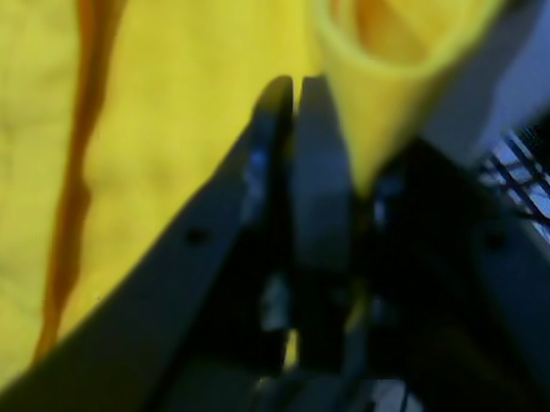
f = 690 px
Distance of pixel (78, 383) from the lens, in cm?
6.5

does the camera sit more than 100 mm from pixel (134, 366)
no

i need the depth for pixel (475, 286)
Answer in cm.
7.3

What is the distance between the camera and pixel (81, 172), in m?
0.194

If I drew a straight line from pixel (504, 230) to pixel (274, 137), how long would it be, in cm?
3.6

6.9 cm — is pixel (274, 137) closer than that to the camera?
no

